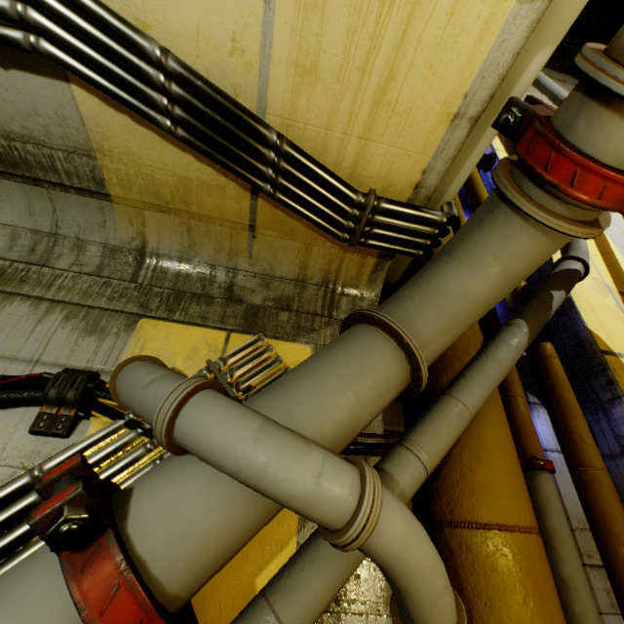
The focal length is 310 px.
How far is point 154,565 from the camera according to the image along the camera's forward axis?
3.46 ft

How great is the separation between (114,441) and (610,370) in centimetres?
426

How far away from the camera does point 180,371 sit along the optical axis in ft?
7.09

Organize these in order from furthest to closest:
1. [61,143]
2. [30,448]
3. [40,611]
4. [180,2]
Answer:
[61,143] → [30,448] → [180,2] → [40,611]

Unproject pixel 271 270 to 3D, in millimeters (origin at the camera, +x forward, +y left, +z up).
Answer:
(2670, 346, 355)

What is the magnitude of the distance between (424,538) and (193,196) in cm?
241

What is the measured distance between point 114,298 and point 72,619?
6.27 ft

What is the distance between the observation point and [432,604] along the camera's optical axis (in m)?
1.25

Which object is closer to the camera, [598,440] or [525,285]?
[598,440]

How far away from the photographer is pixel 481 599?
5.42 ft

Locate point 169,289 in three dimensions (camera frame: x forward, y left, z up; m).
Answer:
(2.50, 1.15, 0.18)

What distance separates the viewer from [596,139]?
1312 mm

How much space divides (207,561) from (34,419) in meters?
1.38

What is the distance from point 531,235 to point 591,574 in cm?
275

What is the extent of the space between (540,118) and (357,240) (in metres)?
1.19

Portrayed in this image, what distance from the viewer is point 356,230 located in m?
2.27

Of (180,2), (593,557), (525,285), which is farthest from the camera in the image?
(525,285)

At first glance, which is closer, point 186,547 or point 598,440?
point 186,547

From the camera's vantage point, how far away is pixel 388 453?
1.83 meters

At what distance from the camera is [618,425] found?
2.90m

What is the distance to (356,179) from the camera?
2070 mm

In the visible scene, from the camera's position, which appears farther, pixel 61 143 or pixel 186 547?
pixel 61 143

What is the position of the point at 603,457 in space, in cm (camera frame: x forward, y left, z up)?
(297, -277, -139)
